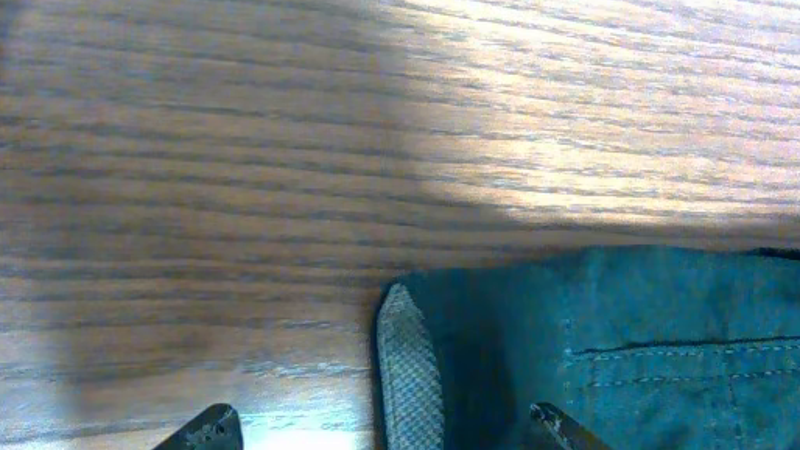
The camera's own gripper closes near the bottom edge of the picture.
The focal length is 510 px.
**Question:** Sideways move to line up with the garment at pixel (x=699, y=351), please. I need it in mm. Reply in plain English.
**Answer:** Looks like 83 mm right.

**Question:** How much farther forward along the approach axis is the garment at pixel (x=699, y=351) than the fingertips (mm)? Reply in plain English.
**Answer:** 35 mm forward.

